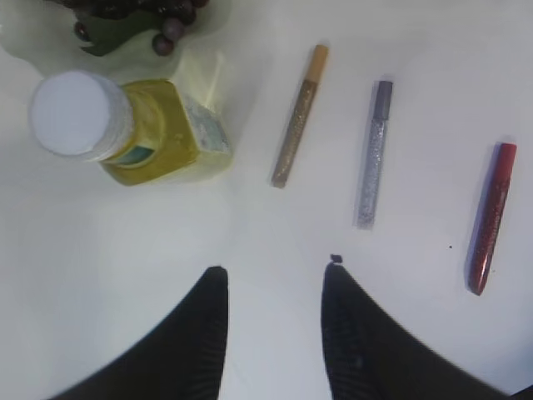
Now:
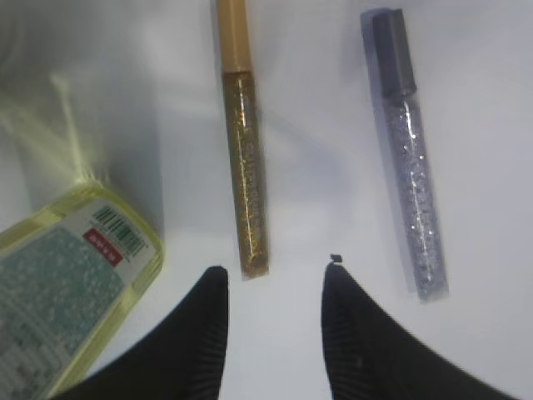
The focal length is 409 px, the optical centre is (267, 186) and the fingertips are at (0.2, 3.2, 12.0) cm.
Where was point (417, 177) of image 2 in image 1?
[375, 159]
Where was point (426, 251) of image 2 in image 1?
[369, 198]
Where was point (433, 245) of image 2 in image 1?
[373, 197]
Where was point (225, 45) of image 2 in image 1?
[311, 68]
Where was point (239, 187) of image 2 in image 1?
[289, 133]
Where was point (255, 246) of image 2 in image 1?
[284, 168]
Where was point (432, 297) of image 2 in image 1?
[363, 226]
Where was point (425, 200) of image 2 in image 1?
[376, 171]
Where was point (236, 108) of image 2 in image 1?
[304, 97]
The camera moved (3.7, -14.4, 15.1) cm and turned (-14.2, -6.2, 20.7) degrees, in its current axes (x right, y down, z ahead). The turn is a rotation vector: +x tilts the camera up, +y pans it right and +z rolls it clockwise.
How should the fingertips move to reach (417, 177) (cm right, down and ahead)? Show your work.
In image 1: (375, 159)
Lens distortion: small
With the camera's turn undone = (375, 159) rotated by (14.2, 6.2, -20.7) degrees = (394, 3)
Parallax in y = 3 - 177 = -174 px
Pixels from centre = 3 - 186 = -183 px
Depth = (focal length * move down - pixels from centre * move ahead) / parallax = (409 * (-14.4) - (-183) * 15.1) / (-174) = (-5889.6 - (-2763.3)) / (-174) = -3126.3 / (-174) = 18.0 cm
Right of the camera = (x - centre x) * depth / focal length = (417 - 267) * 18.0 / 409 = 6.6 cm
Down from the camera = (y - centre y) * depth / focal length = (177 - 186) * 18.0 / 409 = -0.4 cm
From the fingertips = (right, down, depth) - fingertips = (6.6, -0.4, 18.0) - (0.2, 3.2, 12.0) = (6.4, -3.6, 6.0) cm
Would closing now pinch that exact spot? no
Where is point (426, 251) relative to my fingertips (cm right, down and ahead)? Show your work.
In image 1: (369, 198)
Lens distortion: small
With the camera's turn undone = (369, 198) rotated by (14.2, 6.2, -20.7) degrees = (400, 48)
Parallax in y = 48 - 251 = -203 px
Pixels from centre = 48 - 186 = -138 px
Depth = (focal length * move down - pixels from centre * move ahead) / parallax = (409 * (-14.4) - (-138) * 15.1) / (-203) = (-5889.6 - (-2083.8)) / (-203) = -3805.8 / (-203) = 18.7 cm
Right of the camera = (x - centre x) * depth / focal length = (426 - 267) * 18.7 / 409 = 7.3 cm
Down from the camera = (y - centre y) * depth / focal length = (251 - 186) * 18.7 / 409 = 3.0 cm
From the fingertips = (right, down, depth) - fingertips = (7.3, 3.0, 18.7) - (0.2, 3.2, 12.0) = (7.1, -0.2, 6.7) cm
Would closing now pinch that exact spot? no
